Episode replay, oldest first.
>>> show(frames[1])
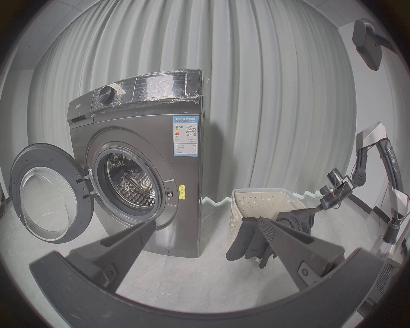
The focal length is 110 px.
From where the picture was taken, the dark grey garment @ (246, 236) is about 377mm away.
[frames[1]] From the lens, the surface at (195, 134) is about 288mm away.
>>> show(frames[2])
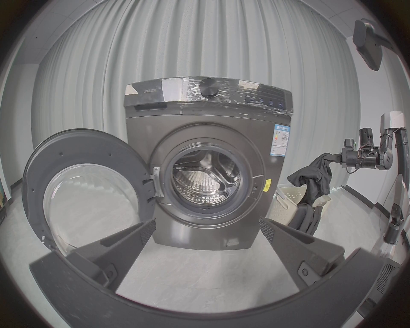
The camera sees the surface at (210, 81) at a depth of 276mm.
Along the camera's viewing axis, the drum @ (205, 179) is 728mm out.
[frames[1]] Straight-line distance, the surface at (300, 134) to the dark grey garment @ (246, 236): 1037mm.
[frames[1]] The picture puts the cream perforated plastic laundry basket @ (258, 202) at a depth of 649mm.
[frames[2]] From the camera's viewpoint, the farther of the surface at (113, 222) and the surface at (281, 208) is the surface at (281, 208).
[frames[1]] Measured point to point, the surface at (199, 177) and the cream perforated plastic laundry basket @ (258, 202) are 526mm apart.
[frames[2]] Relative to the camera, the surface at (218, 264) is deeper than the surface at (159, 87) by 193mm.
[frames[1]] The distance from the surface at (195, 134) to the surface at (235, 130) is 675mm.
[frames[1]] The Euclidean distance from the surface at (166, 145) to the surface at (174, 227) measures 334mm.
